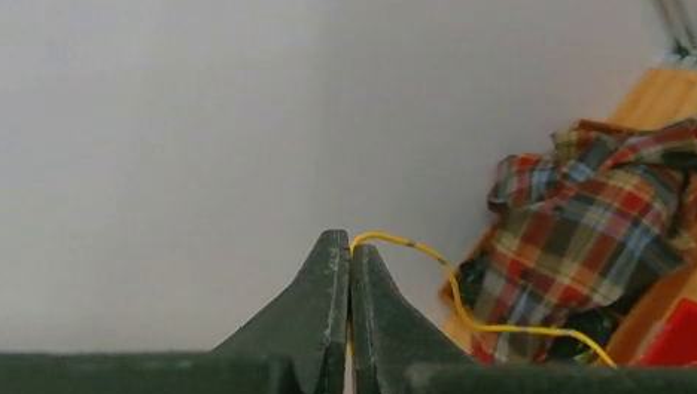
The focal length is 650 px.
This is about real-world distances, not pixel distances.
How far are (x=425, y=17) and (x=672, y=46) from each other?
492 millimetres

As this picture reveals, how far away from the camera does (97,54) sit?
611 millimetres

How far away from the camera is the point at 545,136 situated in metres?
0.94

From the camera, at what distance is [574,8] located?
0.90 m

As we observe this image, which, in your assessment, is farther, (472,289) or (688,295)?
(472,289)

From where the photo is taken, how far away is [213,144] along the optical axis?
27.23 inches

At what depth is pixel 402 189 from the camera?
2.734ft

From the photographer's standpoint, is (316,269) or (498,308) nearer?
(316,269)

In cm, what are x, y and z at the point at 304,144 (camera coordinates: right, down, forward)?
(-5.1, -6.1, 74.6)

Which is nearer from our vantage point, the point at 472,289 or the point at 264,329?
the point at 264,329

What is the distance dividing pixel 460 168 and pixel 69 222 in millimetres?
493

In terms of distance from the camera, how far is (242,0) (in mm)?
666

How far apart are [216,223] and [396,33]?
12.19 inches

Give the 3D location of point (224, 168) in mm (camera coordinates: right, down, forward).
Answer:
(-136, -31, 705)

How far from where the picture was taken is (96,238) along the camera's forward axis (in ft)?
2.15

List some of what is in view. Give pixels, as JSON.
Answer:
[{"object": "thin yellow cable", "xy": [516, 329]}]

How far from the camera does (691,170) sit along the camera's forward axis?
0.72 m

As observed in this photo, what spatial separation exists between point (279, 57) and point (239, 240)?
21.1 centimetres
